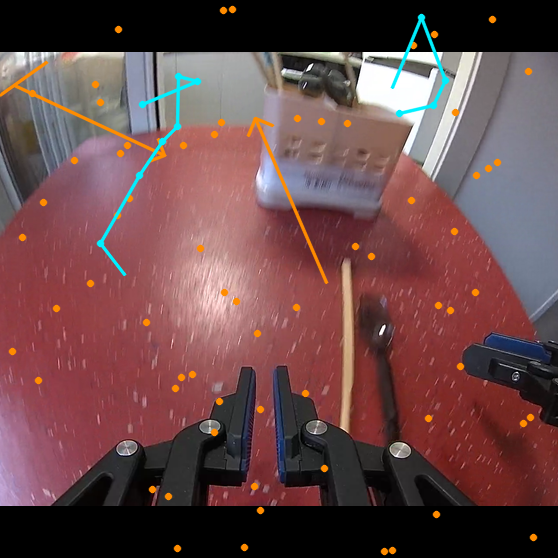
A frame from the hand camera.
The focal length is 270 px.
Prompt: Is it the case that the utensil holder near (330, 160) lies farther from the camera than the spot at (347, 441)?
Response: Yes

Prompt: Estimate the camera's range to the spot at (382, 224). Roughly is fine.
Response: 30 cm

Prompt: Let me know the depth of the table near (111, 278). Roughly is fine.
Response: 20 cm

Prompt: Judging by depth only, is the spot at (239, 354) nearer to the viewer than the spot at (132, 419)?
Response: No

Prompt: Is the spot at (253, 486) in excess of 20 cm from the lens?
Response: No

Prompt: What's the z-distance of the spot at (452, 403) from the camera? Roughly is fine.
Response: 16 cm

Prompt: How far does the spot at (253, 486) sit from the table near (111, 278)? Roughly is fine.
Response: 20 cm

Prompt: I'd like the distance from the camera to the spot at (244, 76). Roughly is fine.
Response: 143 cm

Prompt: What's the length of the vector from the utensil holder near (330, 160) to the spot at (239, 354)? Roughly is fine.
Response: 20 cm

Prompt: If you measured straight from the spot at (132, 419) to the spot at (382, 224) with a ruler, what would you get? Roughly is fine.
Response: 32 cm

